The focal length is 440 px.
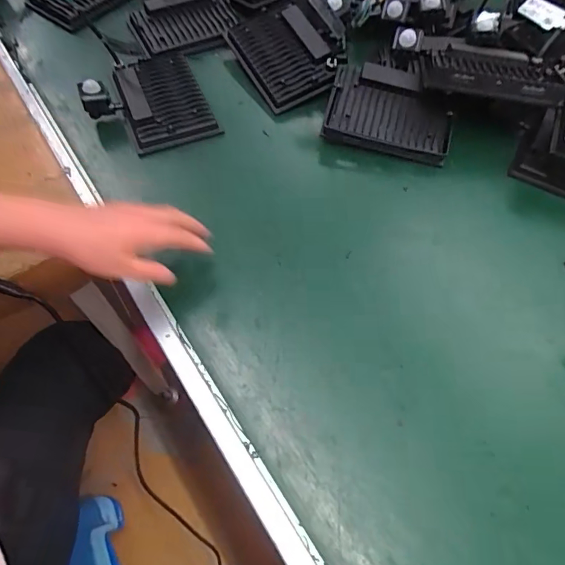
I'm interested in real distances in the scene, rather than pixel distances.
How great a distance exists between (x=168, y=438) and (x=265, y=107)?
878 millimetres

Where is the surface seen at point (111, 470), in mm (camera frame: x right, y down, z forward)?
(-429, 472, 1117)

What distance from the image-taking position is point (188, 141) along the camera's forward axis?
65.1cm

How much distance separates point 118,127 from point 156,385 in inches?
24.46

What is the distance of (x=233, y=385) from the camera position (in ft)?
1.591

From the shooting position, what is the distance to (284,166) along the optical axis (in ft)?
2.139

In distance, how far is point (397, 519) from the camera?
425 mm

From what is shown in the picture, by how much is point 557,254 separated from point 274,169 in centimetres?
39.8

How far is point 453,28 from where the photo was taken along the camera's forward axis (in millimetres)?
761

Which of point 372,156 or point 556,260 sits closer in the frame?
point 556,260

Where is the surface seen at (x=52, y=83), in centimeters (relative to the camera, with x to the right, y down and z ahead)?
(-35.8, -31.1, 69.4)

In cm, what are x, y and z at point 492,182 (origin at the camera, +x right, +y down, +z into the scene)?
(29.9, -14.3, 63.4)

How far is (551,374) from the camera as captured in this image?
50.1cm

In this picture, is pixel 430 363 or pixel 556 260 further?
pixel 556 260

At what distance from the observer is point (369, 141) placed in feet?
2.083

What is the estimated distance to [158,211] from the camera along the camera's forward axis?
0.467 meters

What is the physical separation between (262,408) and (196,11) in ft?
2.252

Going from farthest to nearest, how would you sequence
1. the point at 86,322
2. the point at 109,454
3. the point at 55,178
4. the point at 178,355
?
the point at 109,454
the point at 86,322
the point at 55,178
the point at 178,355

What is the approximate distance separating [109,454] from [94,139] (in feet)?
2.629

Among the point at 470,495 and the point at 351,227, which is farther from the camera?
the point at 351,227

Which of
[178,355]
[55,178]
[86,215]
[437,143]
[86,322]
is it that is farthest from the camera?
[86,322]

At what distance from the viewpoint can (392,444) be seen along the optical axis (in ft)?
1.491

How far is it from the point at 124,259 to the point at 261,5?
0.557 meters
